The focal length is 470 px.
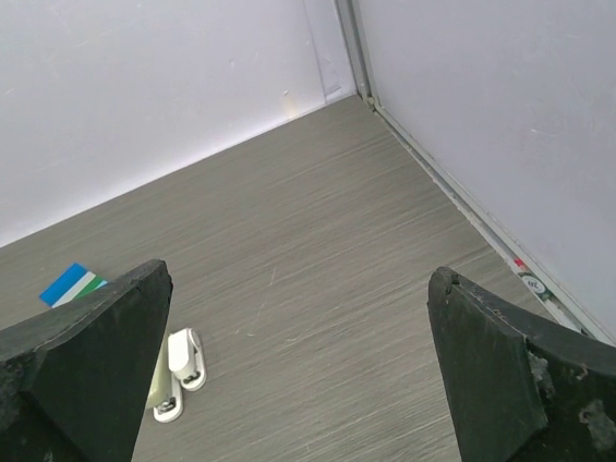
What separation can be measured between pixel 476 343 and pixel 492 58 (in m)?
0.396

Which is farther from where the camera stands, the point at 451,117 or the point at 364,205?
the point at 364,205

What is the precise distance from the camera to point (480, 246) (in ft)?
1.695

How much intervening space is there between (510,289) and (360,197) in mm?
227

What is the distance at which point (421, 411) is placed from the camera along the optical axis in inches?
16.45

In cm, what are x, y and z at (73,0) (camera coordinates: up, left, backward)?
(31.3, 31.8, -62.7)

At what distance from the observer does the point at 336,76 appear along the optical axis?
0.809 metres

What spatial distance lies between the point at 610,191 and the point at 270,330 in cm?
34.6

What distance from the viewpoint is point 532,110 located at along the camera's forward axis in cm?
40.7

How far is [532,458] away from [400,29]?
0.595 metres

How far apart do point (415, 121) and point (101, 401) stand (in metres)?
0.638

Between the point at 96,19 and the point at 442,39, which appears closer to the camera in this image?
the point at 442,39

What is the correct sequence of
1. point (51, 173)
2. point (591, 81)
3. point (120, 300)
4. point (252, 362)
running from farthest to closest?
point (51, 173), point (252, 362), point (591, 81), point (120, 300)

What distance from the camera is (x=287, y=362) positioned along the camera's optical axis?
19.20 inches

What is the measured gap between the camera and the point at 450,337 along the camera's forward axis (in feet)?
0.413

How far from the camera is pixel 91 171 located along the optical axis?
782mm

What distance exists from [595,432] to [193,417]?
0.468m

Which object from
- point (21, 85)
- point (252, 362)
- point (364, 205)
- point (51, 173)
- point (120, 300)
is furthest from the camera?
point (51, 173)

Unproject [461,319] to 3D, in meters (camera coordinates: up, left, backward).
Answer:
(-0.022, -0.038, -0.116)

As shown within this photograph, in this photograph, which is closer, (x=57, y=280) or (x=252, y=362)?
(x=252, y=362)

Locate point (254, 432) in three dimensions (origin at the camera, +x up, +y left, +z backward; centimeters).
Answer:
(-19.0, 5.1, -44.7)

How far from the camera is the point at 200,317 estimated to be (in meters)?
0.562

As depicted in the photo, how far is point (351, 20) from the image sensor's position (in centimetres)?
72.9
